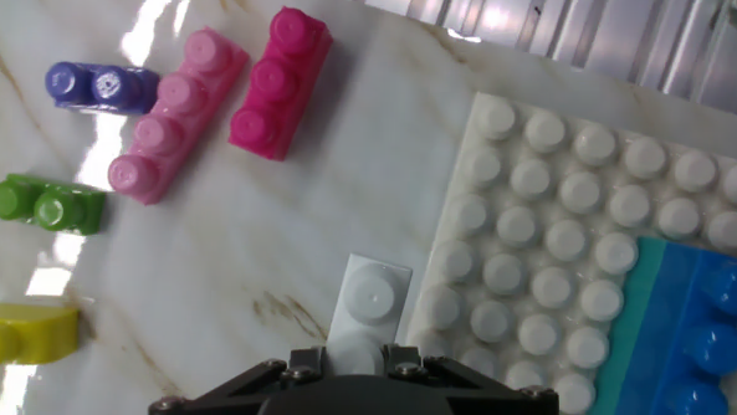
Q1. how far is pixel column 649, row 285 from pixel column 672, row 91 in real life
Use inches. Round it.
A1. About 6 inches.

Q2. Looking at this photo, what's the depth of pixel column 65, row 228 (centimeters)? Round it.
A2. About 37 centimeters.

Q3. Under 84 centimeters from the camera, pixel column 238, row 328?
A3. Yes.

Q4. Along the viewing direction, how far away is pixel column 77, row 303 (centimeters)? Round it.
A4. About 41 centimeters.

